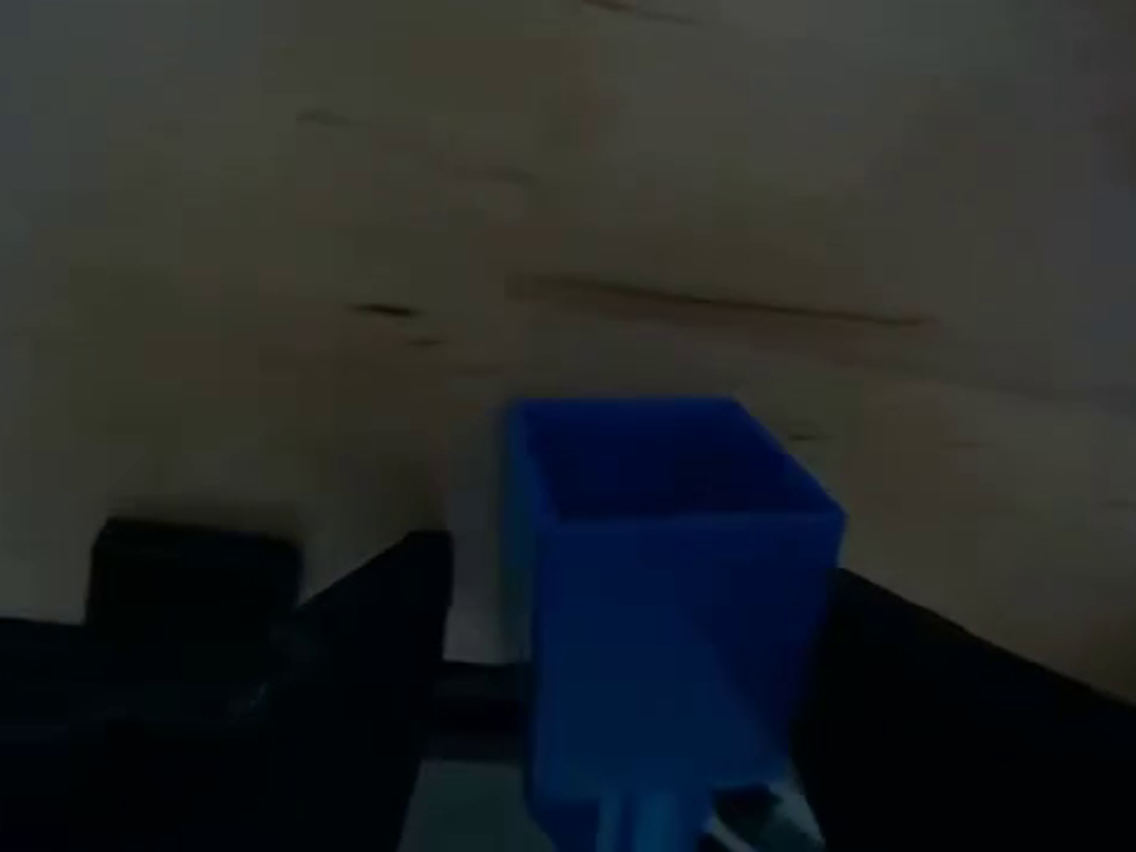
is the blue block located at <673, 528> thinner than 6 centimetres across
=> yes
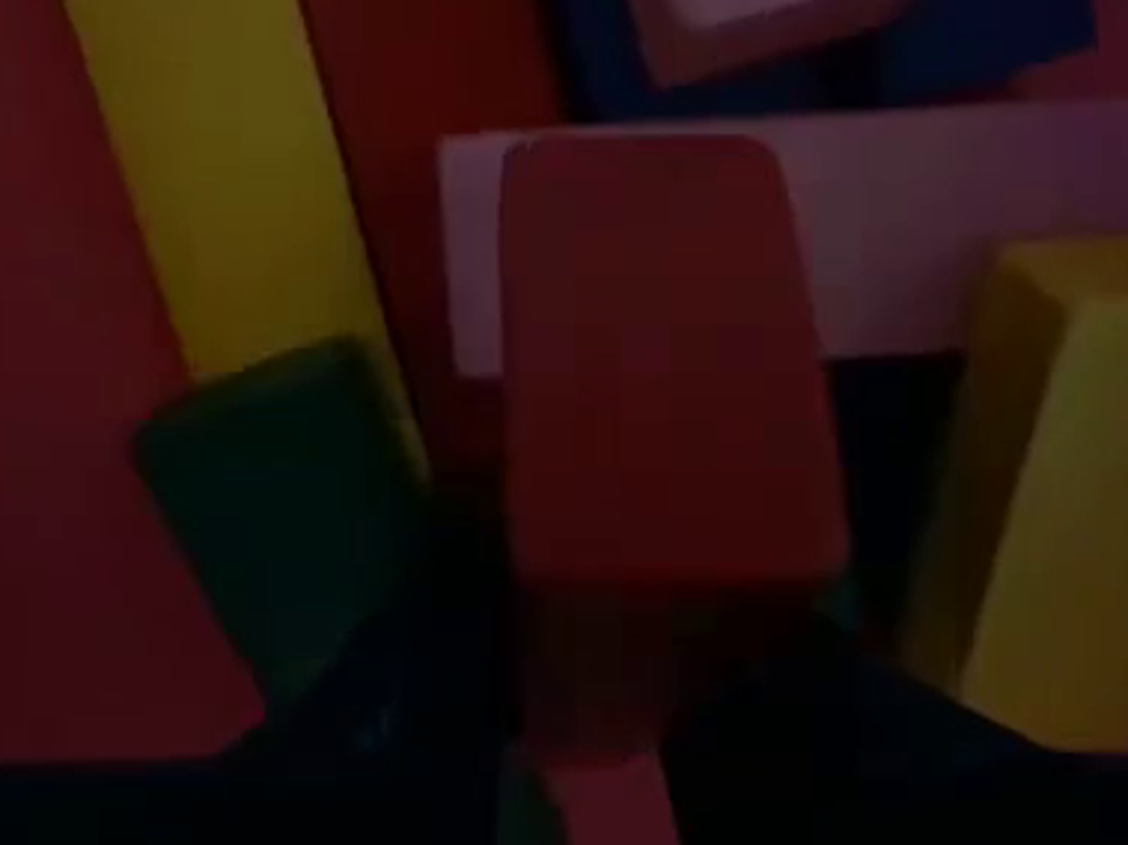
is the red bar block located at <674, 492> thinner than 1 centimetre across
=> no
